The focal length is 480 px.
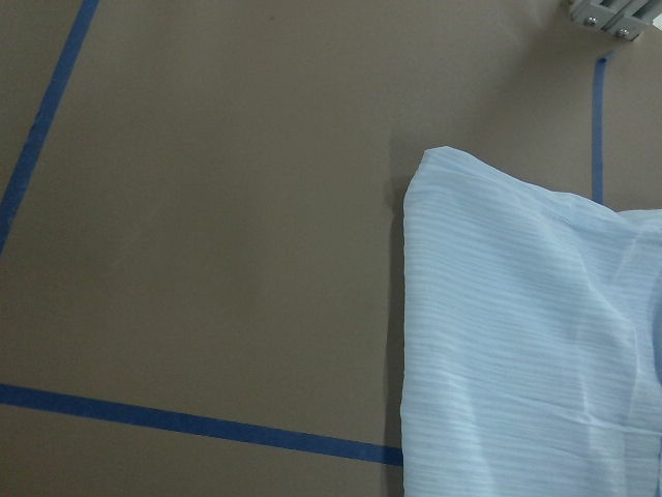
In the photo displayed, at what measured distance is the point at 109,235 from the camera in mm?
284

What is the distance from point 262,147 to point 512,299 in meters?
0.200

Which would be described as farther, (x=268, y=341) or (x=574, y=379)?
(x=574, y=379)

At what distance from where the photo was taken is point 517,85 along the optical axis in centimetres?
38.5

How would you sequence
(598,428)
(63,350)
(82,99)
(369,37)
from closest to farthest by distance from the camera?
(63,350) < (82,99) < (598,428) < (369,37)

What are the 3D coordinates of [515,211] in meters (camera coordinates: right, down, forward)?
(0.126, -0.027, 0.330)

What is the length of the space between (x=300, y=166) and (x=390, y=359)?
140 millimetres

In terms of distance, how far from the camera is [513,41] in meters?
0.396

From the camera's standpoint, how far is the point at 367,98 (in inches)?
13.81

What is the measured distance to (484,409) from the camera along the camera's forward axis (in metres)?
0.304

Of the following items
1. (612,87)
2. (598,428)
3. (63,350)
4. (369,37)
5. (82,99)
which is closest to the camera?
(63,350)

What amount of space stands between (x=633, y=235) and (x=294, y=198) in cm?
25.8

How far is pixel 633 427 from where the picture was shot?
329 mm

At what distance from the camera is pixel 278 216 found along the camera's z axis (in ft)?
1.021

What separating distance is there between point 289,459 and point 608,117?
1.196 ft

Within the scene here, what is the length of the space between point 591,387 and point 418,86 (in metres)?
0.248

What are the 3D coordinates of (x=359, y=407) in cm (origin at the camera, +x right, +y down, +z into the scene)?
(1.7, 9.4, 29.0)

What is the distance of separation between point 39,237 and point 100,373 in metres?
0.086

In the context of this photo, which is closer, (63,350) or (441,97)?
(63,350)

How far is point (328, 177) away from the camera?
32.7 centimetres

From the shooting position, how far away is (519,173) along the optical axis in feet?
1.199

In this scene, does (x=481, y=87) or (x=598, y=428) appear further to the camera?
(x=481, y=87)

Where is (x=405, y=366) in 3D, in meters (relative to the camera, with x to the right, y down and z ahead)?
(0.046, 0.070, 0.295)
